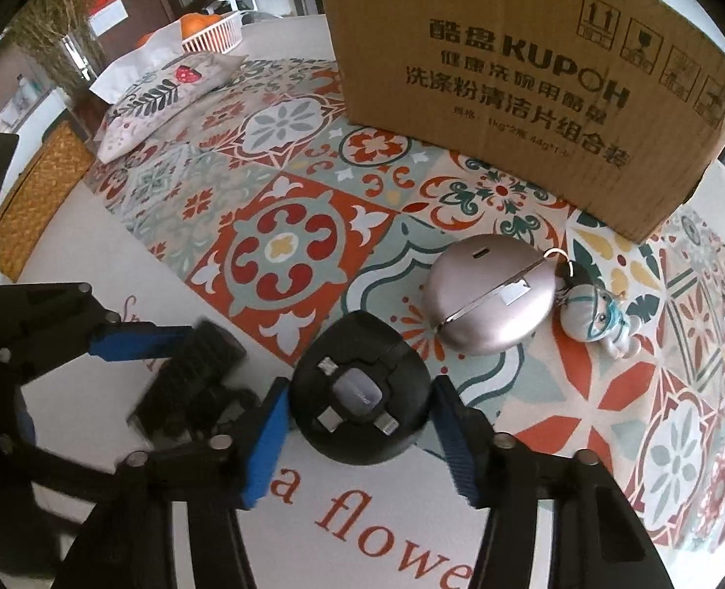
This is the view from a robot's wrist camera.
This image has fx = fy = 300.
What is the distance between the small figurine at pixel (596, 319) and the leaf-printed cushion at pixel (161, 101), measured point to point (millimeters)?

About 445 millimeters apart.

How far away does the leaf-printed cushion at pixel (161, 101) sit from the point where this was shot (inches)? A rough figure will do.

10 inches from the camera.

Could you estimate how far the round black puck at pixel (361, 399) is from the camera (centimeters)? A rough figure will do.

Somewhere near 10 centimeters.

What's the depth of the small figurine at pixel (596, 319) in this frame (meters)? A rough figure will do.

I'd estimate 0.10 meters.

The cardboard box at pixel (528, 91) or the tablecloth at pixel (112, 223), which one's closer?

The cardboard box.

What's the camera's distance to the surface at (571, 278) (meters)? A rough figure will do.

0.13 meters or so.

